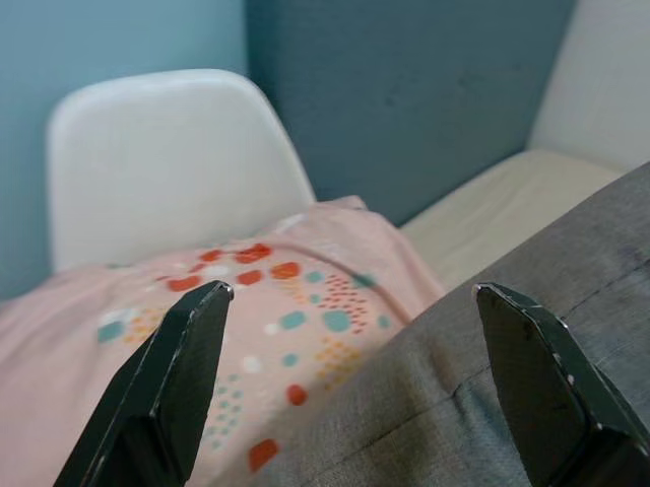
Which has the larger distance to the camera, the spot at (261, 327) or the spot at (243, 191)? the spot at (243, 191)
Give me the direct distance from the spot at (43, 115) to the spot at (593, 375). Give it in inches. 20.9 in
What's the range from the camera to the spot at (266, 417)? Give it in inches. 14.7 in
If you stretched a string from the spot at (243, 191) straight to the spot at (261, 327), how long would it be? Give it in inches. 8.6 in
Need the farther of the spot at (43, 115) and the spot at (147, 344) from the camera. the spot at (43, 115)
